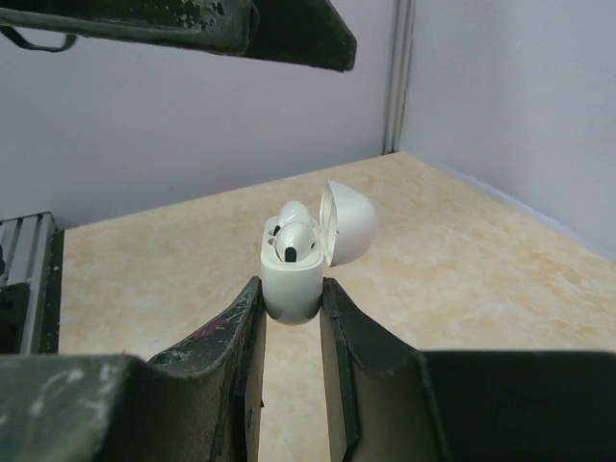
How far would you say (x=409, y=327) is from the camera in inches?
17.15

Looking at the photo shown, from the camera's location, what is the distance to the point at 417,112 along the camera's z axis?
837 mm

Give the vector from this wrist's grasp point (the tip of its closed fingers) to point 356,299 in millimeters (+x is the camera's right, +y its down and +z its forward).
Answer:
(65, 63, 327)

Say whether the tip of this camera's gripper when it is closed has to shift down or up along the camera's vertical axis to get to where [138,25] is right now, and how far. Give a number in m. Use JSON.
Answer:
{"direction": "up", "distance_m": 0.078}

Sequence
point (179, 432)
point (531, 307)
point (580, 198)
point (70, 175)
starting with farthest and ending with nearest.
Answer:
point (70, 175) > point (580, 198) > point (531, 307) > point (179, 432)

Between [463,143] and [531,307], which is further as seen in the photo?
[463,143]

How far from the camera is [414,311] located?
0.457m

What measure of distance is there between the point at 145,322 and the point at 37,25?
394 millimetres

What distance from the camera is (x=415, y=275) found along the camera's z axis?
0.512 meters

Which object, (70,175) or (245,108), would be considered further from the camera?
(245,108)

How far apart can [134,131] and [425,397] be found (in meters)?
0.724

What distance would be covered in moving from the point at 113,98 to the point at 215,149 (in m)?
0.195

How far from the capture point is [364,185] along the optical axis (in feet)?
2.409

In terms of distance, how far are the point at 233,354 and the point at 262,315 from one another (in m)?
0.045

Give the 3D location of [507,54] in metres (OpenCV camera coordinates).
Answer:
(0.328, -0.295, 0.611)

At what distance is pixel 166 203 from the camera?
752 millimetres

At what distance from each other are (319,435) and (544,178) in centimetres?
54.2

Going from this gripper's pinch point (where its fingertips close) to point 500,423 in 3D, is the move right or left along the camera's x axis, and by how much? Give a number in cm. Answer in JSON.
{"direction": "right", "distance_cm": 1.9}

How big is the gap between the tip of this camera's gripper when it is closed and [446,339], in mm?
330

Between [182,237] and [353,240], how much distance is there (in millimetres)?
525

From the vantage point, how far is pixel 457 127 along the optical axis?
0.746m

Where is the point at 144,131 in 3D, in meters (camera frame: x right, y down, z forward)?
(-0.290, -0.183, 0.668)

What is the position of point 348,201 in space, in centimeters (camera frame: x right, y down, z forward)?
(1.3, -1.0, 12.2)

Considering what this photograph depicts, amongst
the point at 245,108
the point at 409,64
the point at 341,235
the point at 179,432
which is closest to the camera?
the point at 179,432

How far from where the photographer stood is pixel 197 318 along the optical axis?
1.487 ft

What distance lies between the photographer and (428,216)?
0.639 meters
